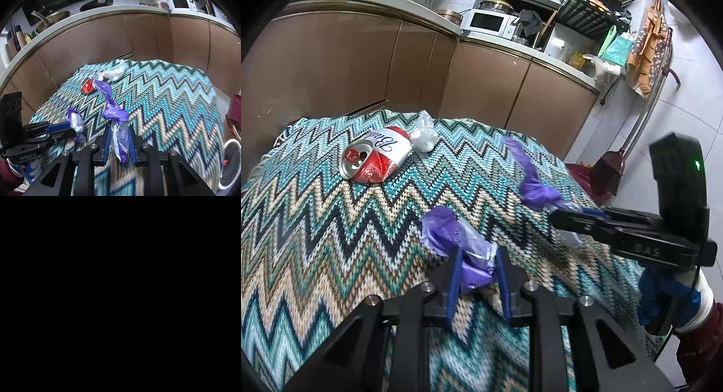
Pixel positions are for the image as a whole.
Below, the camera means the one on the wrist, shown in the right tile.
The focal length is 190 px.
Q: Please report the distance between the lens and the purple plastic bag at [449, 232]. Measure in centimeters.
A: 12.2 cm
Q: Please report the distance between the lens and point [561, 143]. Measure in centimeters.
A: 109.8 cm
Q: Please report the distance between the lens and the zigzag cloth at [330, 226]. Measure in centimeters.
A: 13.1 cm
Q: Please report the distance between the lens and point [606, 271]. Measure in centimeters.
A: 19.1 cm
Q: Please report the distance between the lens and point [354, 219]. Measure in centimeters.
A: 14.6 cm
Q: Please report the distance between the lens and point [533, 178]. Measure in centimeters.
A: 16.6 cm
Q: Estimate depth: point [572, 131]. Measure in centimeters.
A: 102.0 cm
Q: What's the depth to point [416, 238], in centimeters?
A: 15.7 cm
